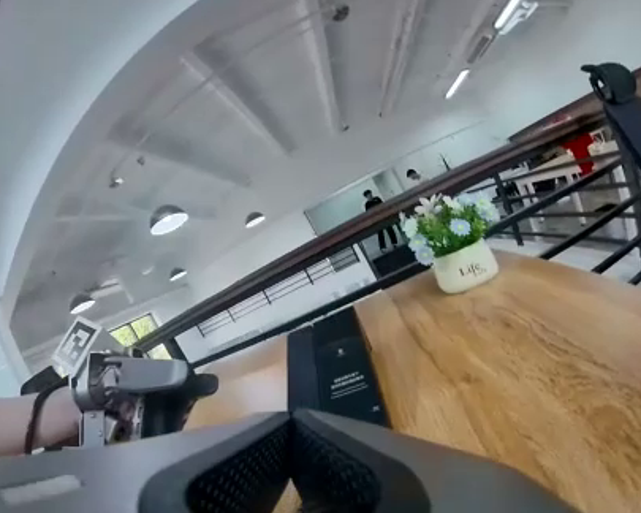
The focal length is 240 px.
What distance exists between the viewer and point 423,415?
0.212m

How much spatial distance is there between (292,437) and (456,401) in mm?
212

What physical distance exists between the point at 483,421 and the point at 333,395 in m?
0.159

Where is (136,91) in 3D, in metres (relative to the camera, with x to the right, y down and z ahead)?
(-2.020, -2.014, 2.072)

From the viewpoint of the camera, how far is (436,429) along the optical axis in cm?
18.7

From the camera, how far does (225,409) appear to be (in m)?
0.400

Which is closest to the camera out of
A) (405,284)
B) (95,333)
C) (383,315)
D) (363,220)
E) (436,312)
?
(95,333)

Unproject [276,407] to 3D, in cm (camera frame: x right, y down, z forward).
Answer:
(-7.0, 24.9, 34.1)

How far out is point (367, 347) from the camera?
0.954 feet

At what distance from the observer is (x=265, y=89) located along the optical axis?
138.74 inches

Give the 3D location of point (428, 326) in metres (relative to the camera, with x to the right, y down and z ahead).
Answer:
(0.186, 0.115, 0.383)

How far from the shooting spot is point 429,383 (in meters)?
0.253

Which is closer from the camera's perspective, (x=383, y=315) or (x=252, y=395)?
(x=252, y=395)

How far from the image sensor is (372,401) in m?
0.222

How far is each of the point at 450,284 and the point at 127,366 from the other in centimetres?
52.7

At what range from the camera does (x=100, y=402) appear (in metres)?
0.154

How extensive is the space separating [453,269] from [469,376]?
0.244 metres

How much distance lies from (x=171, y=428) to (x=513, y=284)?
1.795 ft

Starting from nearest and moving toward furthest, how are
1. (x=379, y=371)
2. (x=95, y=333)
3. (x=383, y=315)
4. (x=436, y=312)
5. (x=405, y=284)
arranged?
1. (x=95, y=333)
2. (x=379, y=371)
3. (x=436, y=312)
4. (x=383, y=315)
5. (x=405, y=284)

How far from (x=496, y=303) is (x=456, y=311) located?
0.067 m

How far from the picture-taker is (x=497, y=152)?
715 millimetres

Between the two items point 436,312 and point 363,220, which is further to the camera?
point 363,220

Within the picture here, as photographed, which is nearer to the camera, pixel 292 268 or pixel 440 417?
pixel 440 417
